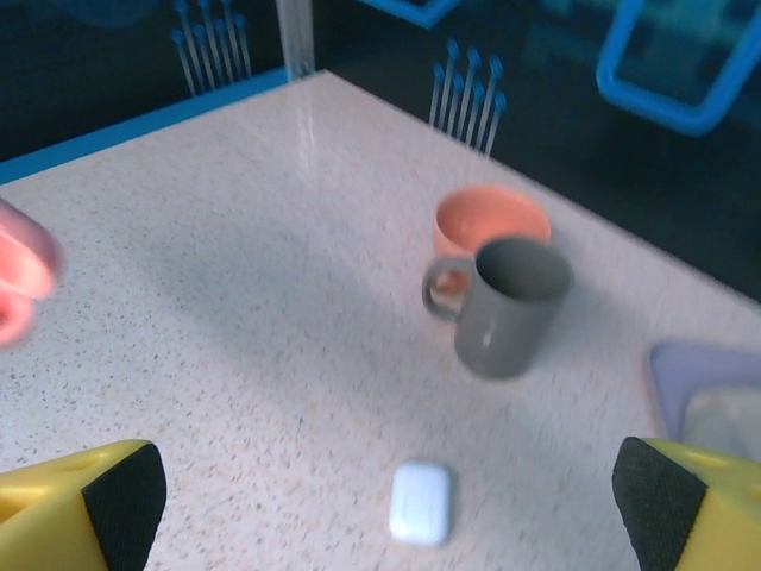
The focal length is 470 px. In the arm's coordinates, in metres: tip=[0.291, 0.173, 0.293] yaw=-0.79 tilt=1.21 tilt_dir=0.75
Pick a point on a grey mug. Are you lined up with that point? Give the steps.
Grey mug: pixel (511, 308)
Going straight down, the gripper lands: below the picture
Offset right in the picture ≈ 0.106 m
Offset up in the picture ≈ 0.192 m
Picture right, in the arm's axes = (cos(yaw), sin(yaw)) = (cos(-0.79), sin(-0.79)) = (0.704, -0.710)
Picture up, in the arm's axes = (-sin(yaw), cos(yaw)) = (0.710, 0.704)
Move = offset right * picture right + offset up * picture up = 0.106 * (0.704, -0.710) + 0.192 * (0.710, 0.704) = (0.211, 0.060) m
New position = tip + move = (0.291, 0.173) + (0.211, 0.060) = (0.502, 0.233) m
Length of the move = sqrt(0.211^2 + 0.060^2) = 0.219 m
Lined up (within 0.02 m)? 0.219 >= 0.02, so no
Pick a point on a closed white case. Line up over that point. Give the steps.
Closed white case: pixel (422, 502)
Going straight down, the gripper lands: below the picture
Offset right in the picture ≈ 0.043 m
Offset up in the picture ≈ 0.080 m
Picture right, in the arm's axes = (cos(yaw), sin(yaw)) = (cos(-0.79), sin(-0.79)) = (0.704, -0.710)
Picture up, in the arm's axes = (-sin(yaw), cos(yaw)) = (0.710, 0.704)
Move = offset right * picture right + offset up * picture up = 0.043 * (0.704, -0.710) + 0.080 * (0.710, 0.704) = (0.087, 0.026) m
New position = tip + move = (0.291, 0.173) + (0.087, 0.026) = (0.378, 0.199) m
Length of the move = sqrt(0.087^2 + 0.026^2) = 0.091 m
Already lined up (within 0.02 m)? 0.091 >= 0.02, so no
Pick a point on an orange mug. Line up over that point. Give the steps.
Orange mug: pixel (490, 217)
Going straight down, the gripper lands: below the picture
Offset right in the picture ≈ 0.129 m
Offset up in the picture ≈ 0.368 m
Picture right, in the arm's axes = (cos(yaw), sin(yaw)) = (cos(-0.79), sin(-0.79)) = (0.704, -0.710)
Picture up, in the arm's axes = (-sin(yaw), cos(yaw)) = (0.710, 0.704)
Move = offset right * picture right + offset up * picture up = 0.129 * (0.704, -0.710) + 0.368 * (0.710, 0.704) = (0.352, 0.167) m
New position = tip + move = (0.291, 0.173) + (0.352, 0.167) = (0.643, 0.340) m
Length of the move = sqrt(0.352^2 + 0.167^2) = 0.390 m
Already lined up (within 0.02 m)? 0.390 >= 0.02, so no
